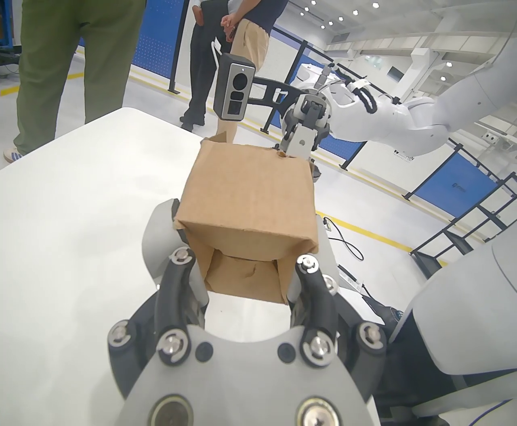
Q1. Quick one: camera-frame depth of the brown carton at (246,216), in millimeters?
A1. 107mm

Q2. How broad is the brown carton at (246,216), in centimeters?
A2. 7.8cm

